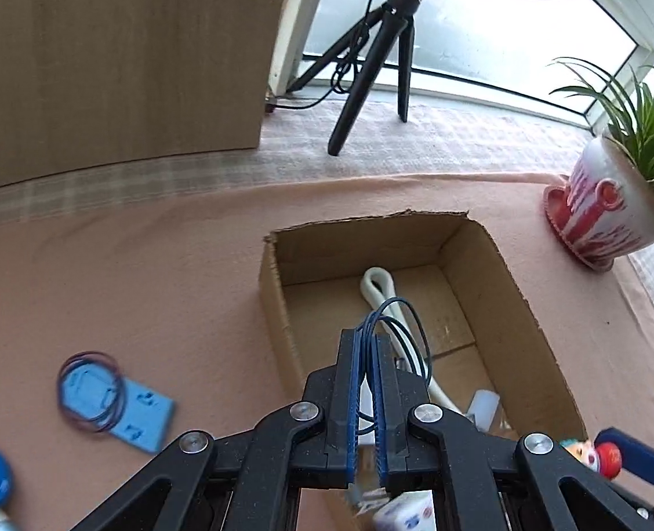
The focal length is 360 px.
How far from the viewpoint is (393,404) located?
0.083 metres

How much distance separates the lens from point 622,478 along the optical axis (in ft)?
0.750

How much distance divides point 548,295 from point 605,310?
11.6cm

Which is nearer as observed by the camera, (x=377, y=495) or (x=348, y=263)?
(x=377, y=495)

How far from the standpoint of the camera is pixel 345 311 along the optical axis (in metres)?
0.261

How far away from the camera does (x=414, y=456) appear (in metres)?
0.066

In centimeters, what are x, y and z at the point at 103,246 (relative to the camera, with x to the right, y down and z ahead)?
(-17.4, -1.2, 23.7)

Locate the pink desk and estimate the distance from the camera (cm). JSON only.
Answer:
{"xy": [73, 269], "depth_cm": 22.1}

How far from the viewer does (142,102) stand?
0.253m

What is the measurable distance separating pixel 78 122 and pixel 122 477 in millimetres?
273

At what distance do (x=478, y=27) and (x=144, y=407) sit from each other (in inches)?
25.64

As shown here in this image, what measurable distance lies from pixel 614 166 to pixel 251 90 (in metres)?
0.398

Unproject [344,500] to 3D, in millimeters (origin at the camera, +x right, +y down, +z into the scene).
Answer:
(5, 111, 141)

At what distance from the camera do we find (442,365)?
0.842ft

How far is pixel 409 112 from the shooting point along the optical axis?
45.9 cm

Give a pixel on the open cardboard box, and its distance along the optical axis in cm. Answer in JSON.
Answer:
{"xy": [526, 310], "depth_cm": 23.1}

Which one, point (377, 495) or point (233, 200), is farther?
point (233, 200)

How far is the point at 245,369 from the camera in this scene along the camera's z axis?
224 mm

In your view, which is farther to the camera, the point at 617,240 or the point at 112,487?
the point at 617,240
